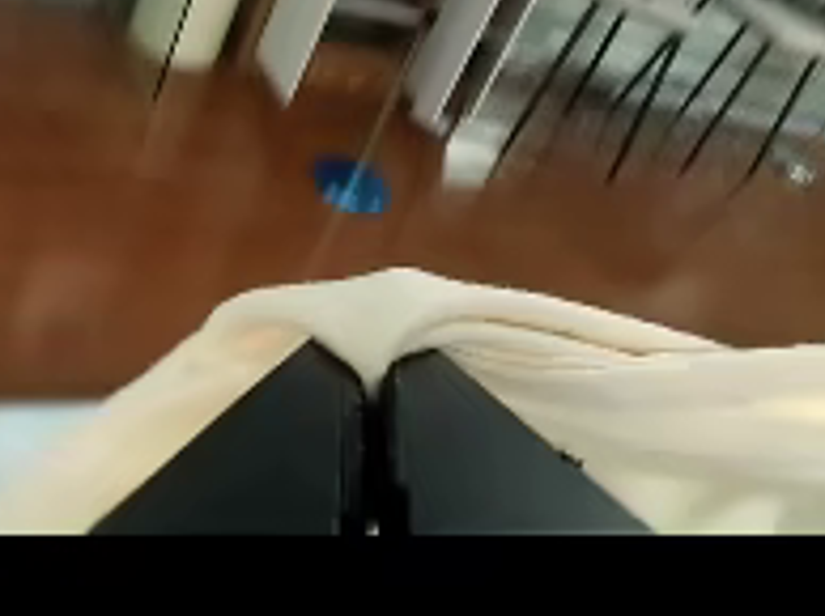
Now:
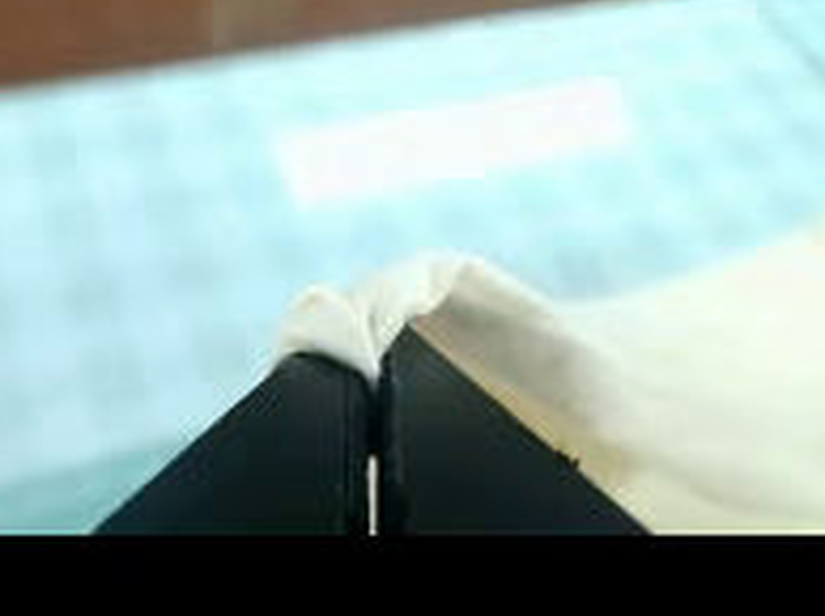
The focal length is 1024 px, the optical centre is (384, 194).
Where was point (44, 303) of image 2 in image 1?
out of view
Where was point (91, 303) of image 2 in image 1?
out of view
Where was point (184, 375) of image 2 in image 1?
out of view
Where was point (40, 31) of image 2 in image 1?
out of view
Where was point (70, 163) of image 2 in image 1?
out of view
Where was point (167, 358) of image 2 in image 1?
out of view
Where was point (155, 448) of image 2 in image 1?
out of view
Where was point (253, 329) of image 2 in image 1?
out of view
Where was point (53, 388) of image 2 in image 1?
out of view
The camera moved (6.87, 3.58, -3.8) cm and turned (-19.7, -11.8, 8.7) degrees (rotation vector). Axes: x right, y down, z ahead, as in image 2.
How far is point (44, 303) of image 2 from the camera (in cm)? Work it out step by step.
Same point in image 1: out of view, so can't triangulate
Depth ≈ 73.8 cm
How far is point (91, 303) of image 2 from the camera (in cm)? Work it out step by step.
Same point in image 1: out of view, so can't triangulate
Depth ≈ 74.5 cm
